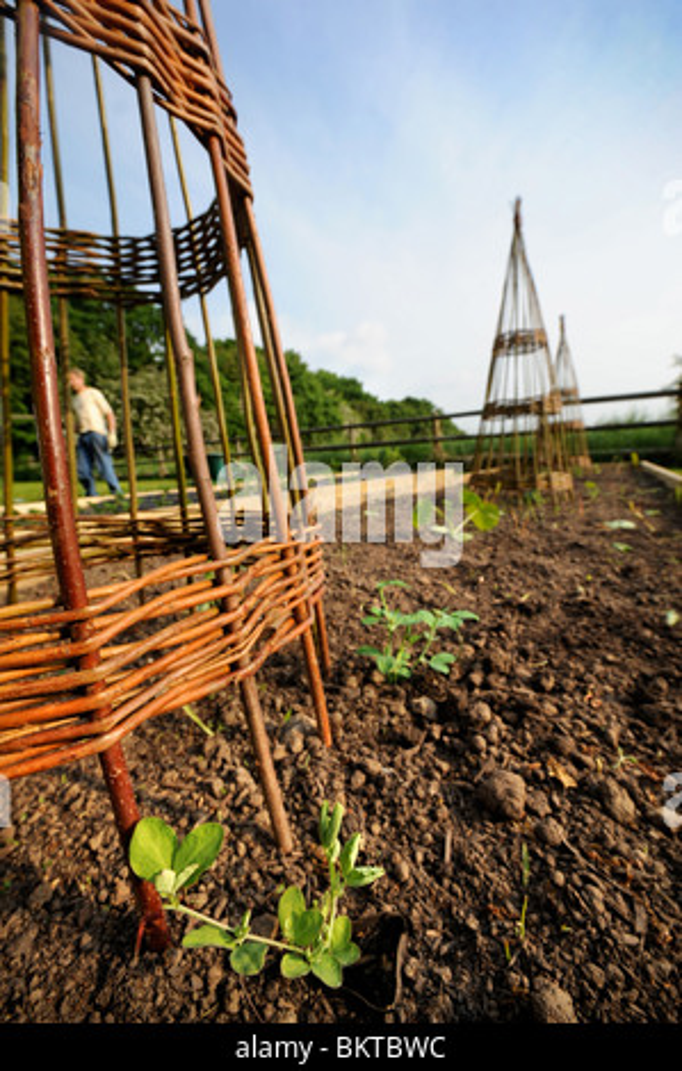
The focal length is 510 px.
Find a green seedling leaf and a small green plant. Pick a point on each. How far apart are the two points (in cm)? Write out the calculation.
Green seedling leaf: pixel (197, 853), depth ≈ 31.0 cm
Small green plant: pixel (295, 917), depth ≈ 32.0 cm
Difference across the image ≈ 7.4 cm
Depth difference = 32.0 - 31.0 = 1.0 cm
Straight-line distance = √(difference across the image² + depth difference²) = √(7.4² + 1.0²) = 7.5 cm
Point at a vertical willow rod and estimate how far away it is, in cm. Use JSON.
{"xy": [199, 431], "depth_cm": 32.9}
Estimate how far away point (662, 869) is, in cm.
40.0
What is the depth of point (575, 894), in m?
0.38
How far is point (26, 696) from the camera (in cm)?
25.4
